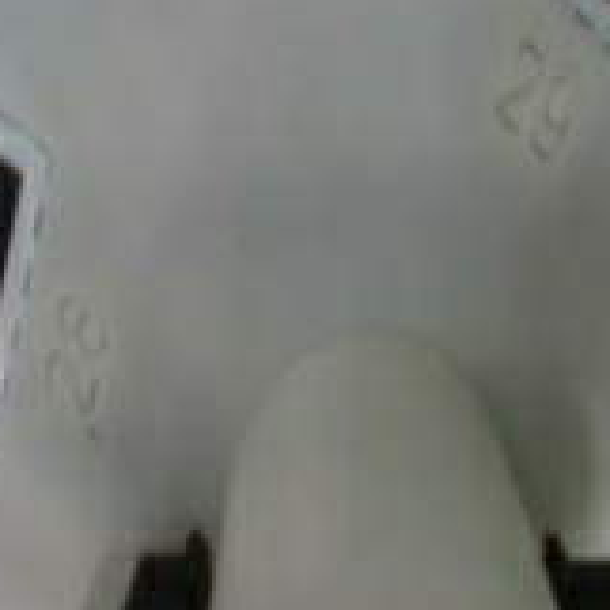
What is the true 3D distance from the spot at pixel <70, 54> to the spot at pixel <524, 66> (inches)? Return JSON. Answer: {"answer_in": 3.0}
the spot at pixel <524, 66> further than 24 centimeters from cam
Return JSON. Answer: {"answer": false}
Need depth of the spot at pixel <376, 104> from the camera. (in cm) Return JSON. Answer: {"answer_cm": 8.6}
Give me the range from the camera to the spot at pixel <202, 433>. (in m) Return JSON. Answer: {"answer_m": 0.098}
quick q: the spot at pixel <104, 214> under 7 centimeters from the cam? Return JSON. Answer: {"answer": false}
